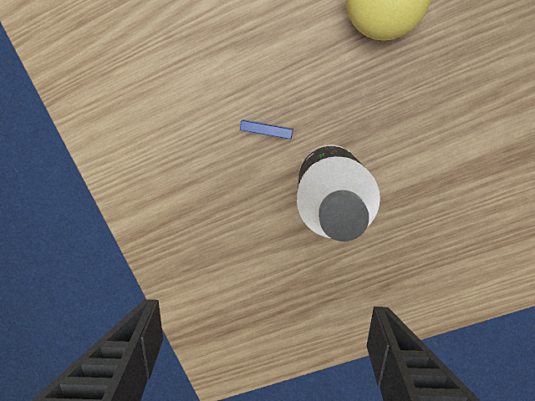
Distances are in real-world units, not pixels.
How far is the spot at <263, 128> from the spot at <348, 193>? about 0.152 m
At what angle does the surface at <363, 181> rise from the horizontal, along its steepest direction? about 61°
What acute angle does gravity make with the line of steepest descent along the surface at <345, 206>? about 90°
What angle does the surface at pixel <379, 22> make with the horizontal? about 52°
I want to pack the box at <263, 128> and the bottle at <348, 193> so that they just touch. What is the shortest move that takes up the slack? about 0.022 m
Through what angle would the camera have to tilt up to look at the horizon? about 75°
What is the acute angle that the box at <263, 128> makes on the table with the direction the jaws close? about 8°
